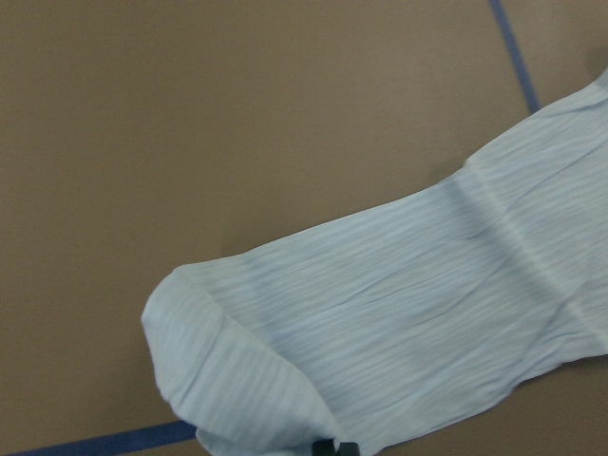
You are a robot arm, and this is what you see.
* **estimated depth of the surface at (467, 85):** 32.0 cm
* **real distance the surface at (524, 203) to the surface at (207, 151):** 20.9 cm
* **distance camera to the surface at (198, 383):** 17.1 cm
* **measured depth of the surface at (207, 151):** 27.2 cm
